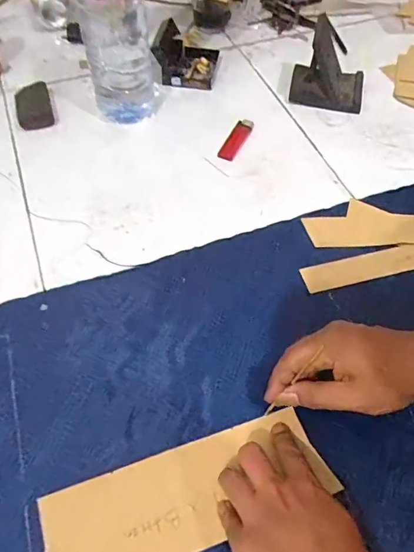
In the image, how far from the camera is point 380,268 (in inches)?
19.82

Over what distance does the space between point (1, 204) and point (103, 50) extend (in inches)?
9.50

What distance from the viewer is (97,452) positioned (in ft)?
1.286

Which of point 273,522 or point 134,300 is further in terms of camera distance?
point 134,300

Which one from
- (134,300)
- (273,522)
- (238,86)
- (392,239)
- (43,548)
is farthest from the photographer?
(238,86)

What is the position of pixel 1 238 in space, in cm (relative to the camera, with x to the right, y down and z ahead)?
(-24.7, -4.5, 52.2)

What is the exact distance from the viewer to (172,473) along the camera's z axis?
377 mm

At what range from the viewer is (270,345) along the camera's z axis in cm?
44.3

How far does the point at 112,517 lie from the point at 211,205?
36.5cm

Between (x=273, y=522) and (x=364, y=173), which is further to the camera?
(x=364, y=173)

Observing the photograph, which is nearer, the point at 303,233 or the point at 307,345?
the point at 307,345

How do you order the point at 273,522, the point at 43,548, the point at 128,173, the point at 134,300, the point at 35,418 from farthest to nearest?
the point at 128,173 → the point at 134,300 → the point at 35,418 → the point at 43,548 → the point at 273,522

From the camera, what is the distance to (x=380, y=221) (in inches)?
21.35

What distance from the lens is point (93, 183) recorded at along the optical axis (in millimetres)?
578

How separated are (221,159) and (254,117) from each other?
3.94 inches

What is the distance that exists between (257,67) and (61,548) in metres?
0.720

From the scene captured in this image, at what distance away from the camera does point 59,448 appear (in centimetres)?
39.1

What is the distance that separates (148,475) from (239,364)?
13.3 cm

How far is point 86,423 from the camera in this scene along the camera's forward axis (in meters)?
0.407

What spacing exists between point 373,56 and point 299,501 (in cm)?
75.7

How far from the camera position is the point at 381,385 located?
33.4 cm

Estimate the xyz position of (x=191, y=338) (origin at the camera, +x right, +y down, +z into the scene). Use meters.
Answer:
(-0.016, 0.064, 0.450)

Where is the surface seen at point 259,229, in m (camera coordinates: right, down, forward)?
(0.065, -0.057, 0.539)
